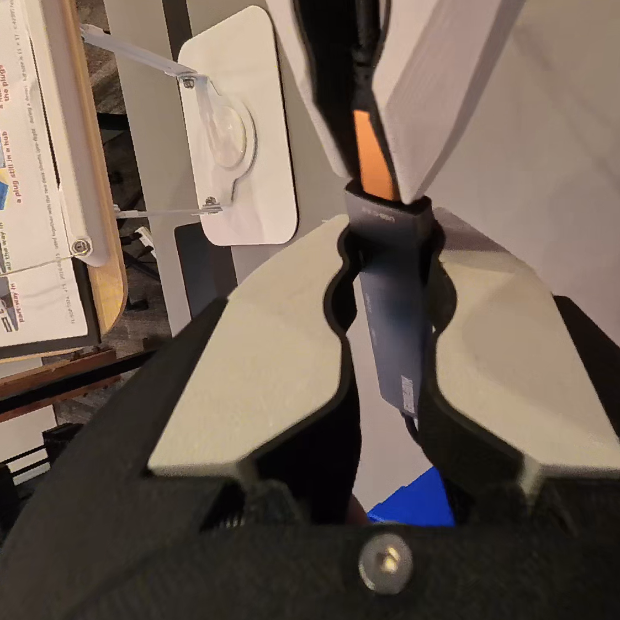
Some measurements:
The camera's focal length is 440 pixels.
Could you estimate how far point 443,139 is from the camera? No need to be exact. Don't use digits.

eight centimetres

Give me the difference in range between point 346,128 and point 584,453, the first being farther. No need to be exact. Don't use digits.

three centimetres

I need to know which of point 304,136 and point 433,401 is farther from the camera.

point 304,136

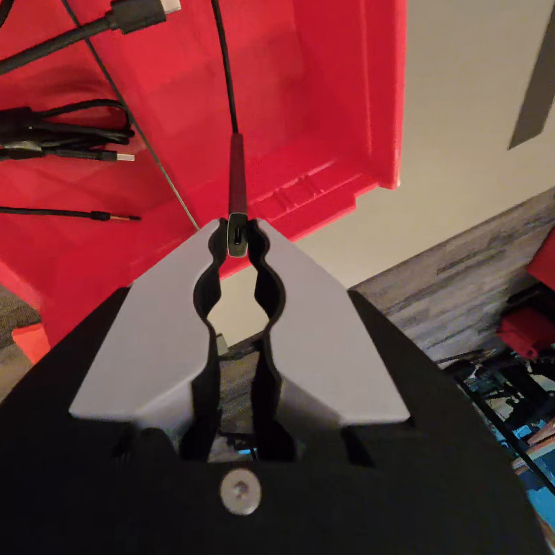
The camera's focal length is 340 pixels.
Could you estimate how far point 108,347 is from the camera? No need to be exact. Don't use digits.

seven centimetres

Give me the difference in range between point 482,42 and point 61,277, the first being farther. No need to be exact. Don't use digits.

six centimetres

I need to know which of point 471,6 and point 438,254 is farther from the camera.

point 438,254

